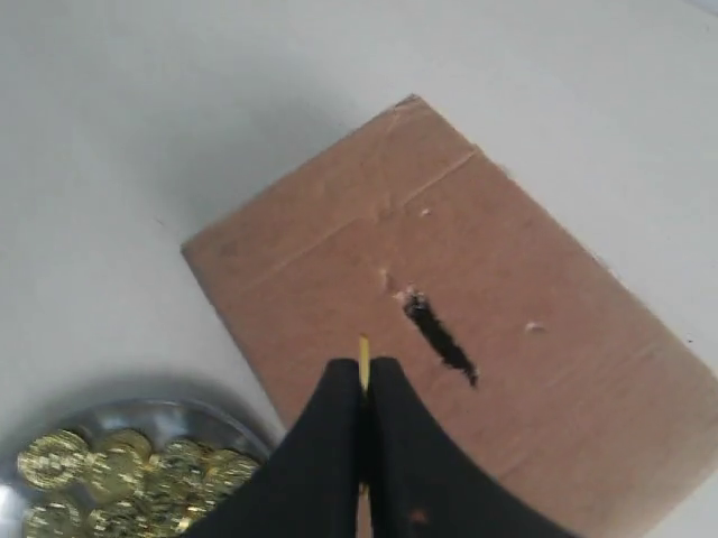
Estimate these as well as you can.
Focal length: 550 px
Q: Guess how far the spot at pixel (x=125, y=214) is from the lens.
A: 40.3 centimetres
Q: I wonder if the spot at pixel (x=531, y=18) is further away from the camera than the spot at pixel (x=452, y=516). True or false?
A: true
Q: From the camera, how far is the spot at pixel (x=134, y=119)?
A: 44.7 centimetres
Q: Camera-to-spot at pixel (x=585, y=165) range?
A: 37.3 centimetres
